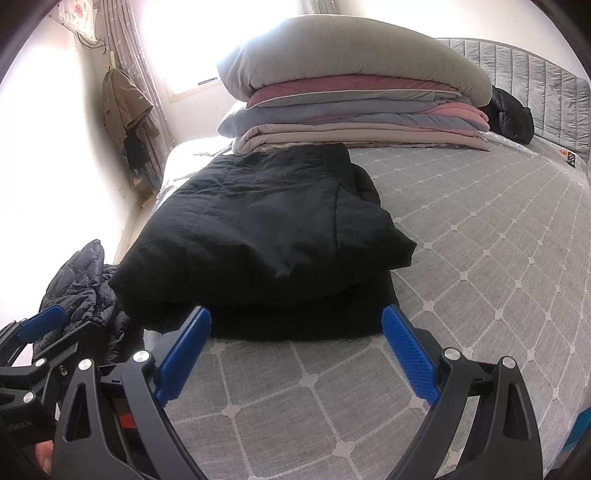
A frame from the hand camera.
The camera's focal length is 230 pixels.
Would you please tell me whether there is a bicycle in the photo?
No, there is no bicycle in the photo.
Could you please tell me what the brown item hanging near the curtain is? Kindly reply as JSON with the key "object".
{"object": "jacket"}
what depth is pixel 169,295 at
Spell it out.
eighteen centimetres
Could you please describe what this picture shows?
A robot's or hand-held gripper's blue-padded jaws are in front of a bed with a grey patterned cover, on which lie a folded black padded garment and a stack of folded bedding, with a bright window behind.
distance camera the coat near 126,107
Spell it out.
one hundred twenty-one centimetres
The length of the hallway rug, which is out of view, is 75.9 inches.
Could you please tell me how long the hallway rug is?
The hallway rug is 75.9 inches long.
